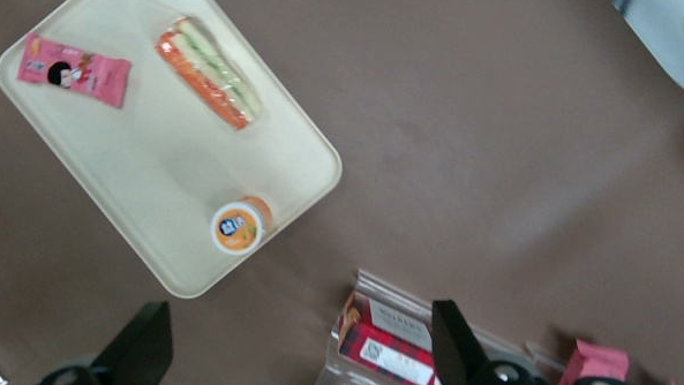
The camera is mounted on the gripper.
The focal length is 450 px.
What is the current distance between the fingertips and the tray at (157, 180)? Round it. 45 cm.
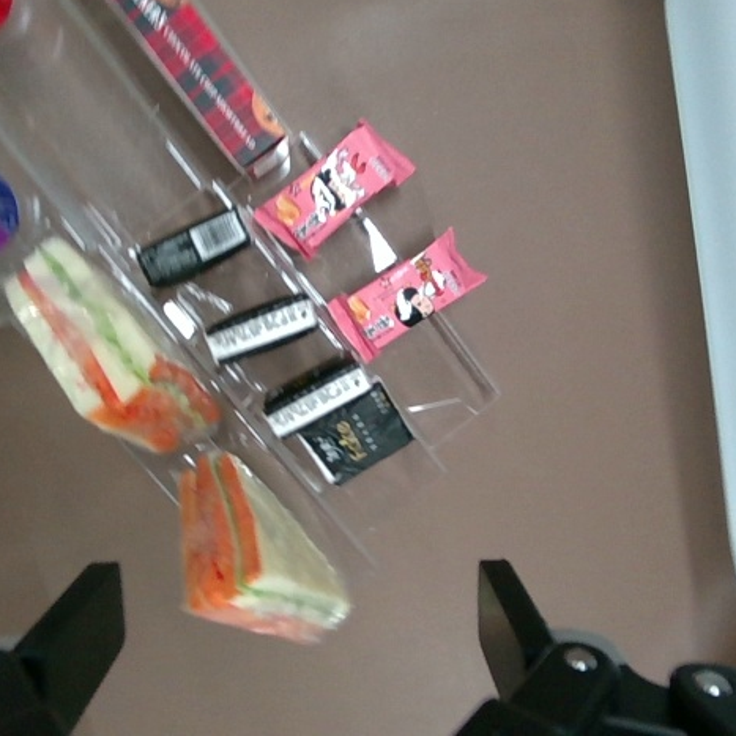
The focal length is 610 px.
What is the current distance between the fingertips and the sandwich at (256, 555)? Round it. 17 cm.
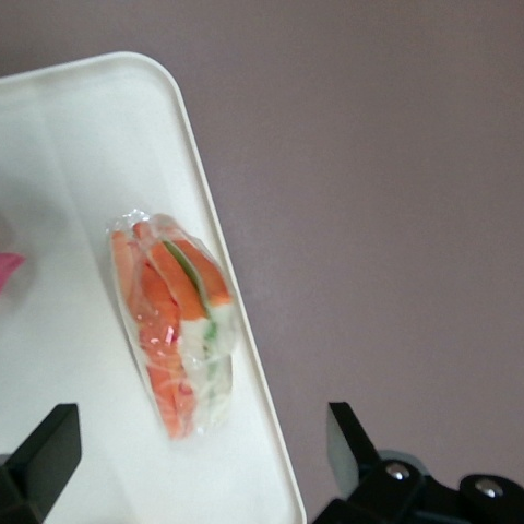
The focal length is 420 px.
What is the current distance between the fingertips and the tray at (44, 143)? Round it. 21 cm.
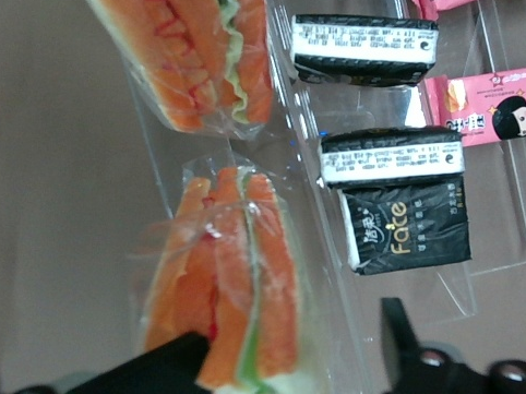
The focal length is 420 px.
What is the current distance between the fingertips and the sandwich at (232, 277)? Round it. 3 cm.
